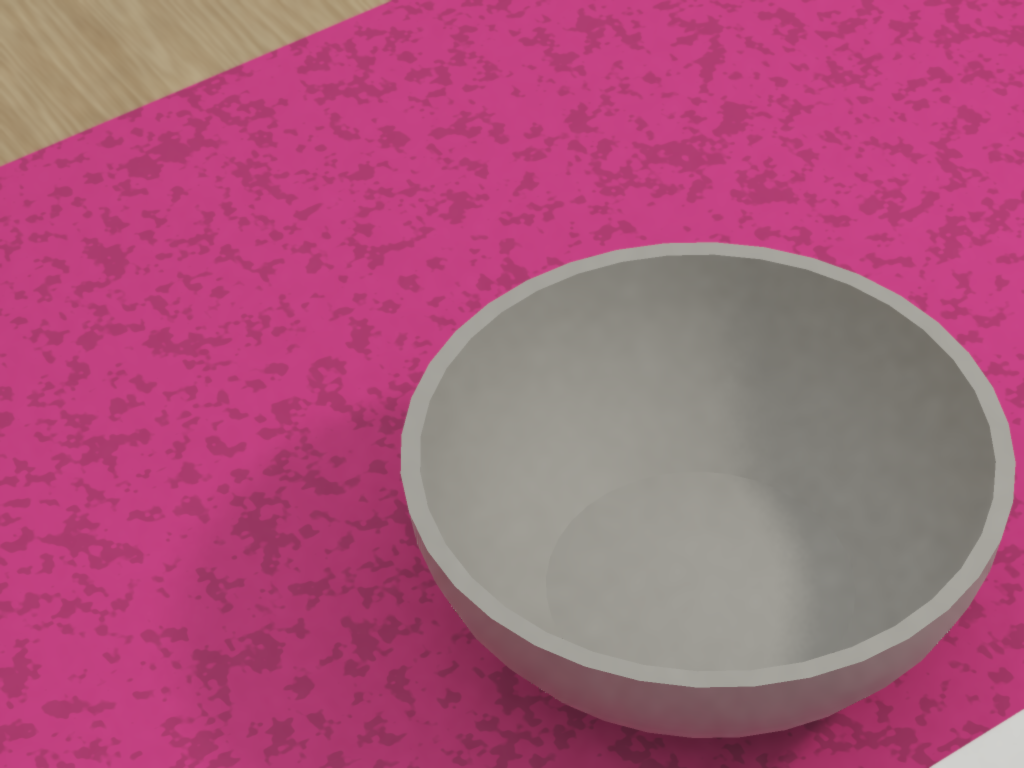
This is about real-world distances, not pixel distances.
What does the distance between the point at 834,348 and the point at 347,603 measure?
9.1cm

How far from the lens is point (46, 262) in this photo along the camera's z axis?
1.786 ft

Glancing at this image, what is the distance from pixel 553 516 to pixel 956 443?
67mm

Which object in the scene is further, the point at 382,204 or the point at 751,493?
the point at 382,204

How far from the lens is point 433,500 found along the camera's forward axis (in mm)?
465

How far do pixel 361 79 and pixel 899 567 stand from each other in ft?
0.539

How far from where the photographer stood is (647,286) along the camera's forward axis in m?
0.494

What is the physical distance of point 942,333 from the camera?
477 millimetres

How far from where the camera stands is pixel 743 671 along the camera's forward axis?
42.8 cm

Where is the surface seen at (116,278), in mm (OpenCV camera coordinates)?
(-72, -19, 541)

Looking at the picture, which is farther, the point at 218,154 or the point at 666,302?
the point at 218,154

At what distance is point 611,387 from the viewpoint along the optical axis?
49.8 cm

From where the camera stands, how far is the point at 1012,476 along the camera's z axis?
1.490 feet

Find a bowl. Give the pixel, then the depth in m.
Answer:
[706, 485], 0.497 m

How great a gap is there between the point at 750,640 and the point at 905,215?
111mm

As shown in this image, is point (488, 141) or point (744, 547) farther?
point (488, 141)

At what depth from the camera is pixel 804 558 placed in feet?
1.592

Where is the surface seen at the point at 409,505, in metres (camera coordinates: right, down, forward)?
(-0.016, 0.018, 0.452)
